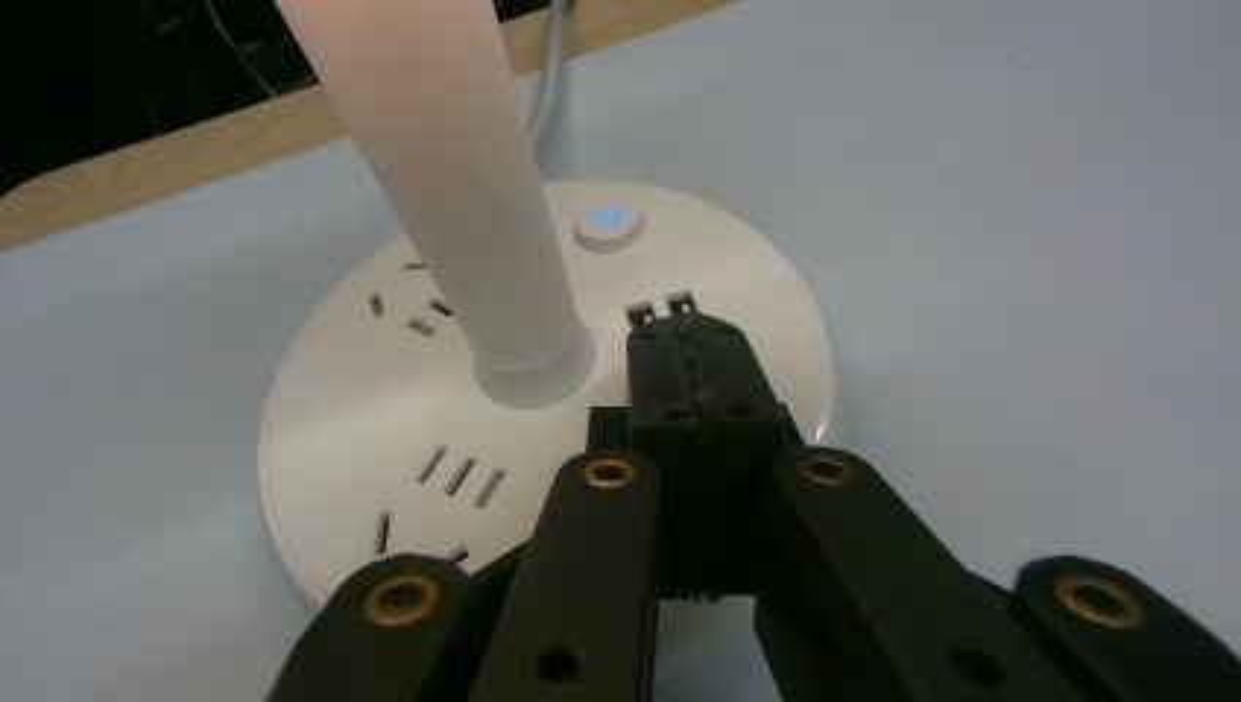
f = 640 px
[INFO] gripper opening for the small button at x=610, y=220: 0.016 meters.
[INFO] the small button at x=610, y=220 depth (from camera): 0.146 meters.
